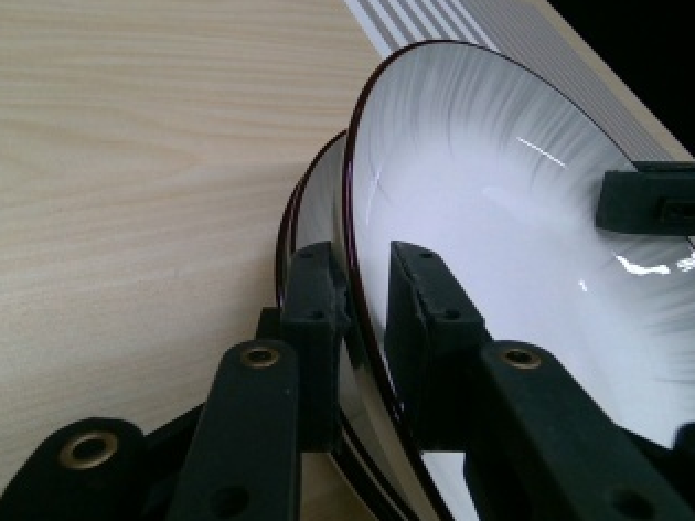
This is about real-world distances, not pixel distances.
Distance between the spot at (528, 371) and the spot at (689, 204) please
Answer:
about 165 millimetres
Find the real distance, not the image one, between the spot at (201, 160) and the spot at (252, 402).
Answer:
about 150 millimetres
depth check: the spot at (201, 160) vs the spot at (301, 288), which is farther
Answer:
the spot at (201, 160)
Next: the spot at (660, 433) or the spot at (528, 371), which is closer to the camera?
Answer:
the spot at (528, 371)
Give me the depth of the spot at (572, 146).
Answer:
about 199 millimetres
Where along the depth axis is the spot at (689, 204), counting from the camera?
Answer:
about 190 millimetres
